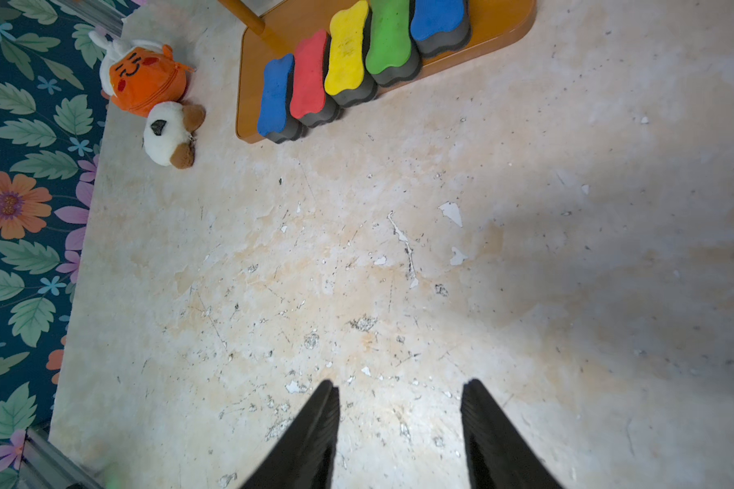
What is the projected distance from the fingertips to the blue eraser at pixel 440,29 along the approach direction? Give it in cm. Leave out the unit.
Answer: 15.3
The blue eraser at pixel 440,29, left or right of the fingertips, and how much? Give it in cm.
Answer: 3.0 right
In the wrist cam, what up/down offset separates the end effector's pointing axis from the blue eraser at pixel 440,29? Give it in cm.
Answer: 12.2 up
